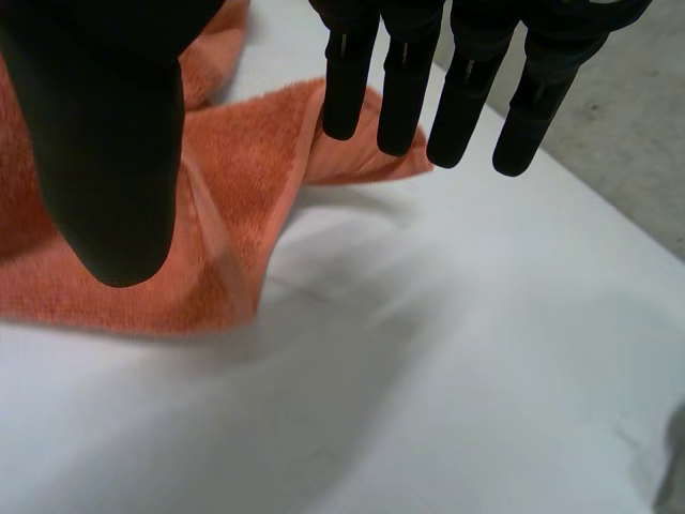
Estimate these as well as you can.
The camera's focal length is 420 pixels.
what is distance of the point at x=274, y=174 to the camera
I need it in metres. The depth is 0.228 m.
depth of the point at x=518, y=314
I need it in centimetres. Depth: 28.4 cm.
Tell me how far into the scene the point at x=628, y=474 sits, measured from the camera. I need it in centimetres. Roughly 22.6 cm from the viewpoint.
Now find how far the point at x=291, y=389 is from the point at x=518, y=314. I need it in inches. My estimate is 6.9 in.
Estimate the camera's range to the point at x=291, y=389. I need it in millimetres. Around 180 mm.
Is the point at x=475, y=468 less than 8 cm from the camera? no
